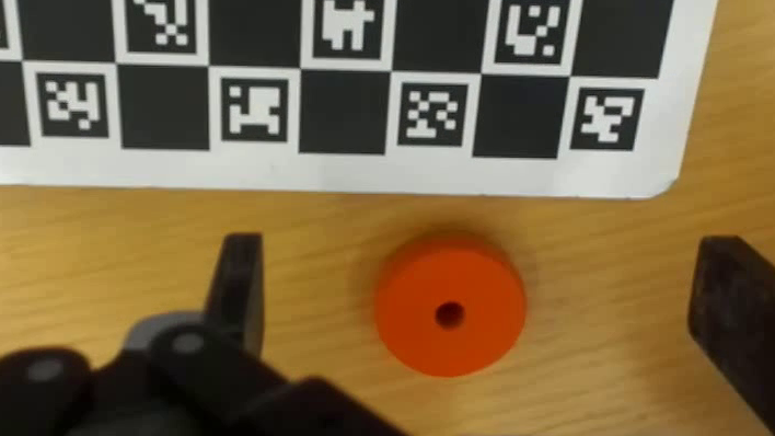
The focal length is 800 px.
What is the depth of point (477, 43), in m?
0.17
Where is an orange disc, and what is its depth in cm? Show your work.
Position in the image: (450, 294)
Edges: (376, 305), (525, 305)
Apparent span = 525 − 376 = 149 px
True span ≈ 3.7 cm
Depth = focal length × true span ÷ apparent span = 800 × 3.7 ÷ 149 = 19.9 cm
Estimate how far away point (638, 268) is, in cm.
20.4
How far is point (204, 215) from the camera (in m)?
0.20
